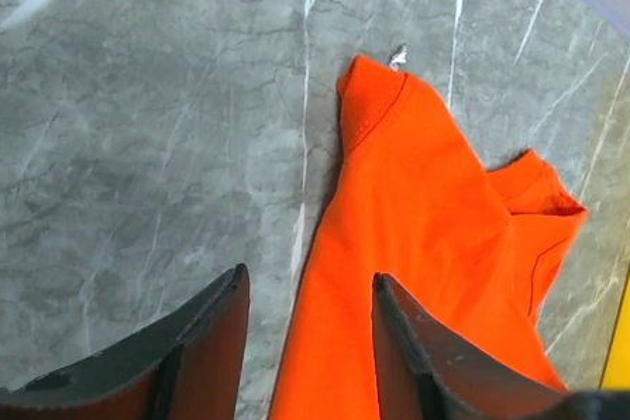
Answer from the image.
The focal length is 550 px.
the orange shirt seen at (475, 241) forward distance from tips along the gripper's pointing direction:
93mm
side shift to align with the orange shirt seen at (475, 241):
80mm to the right
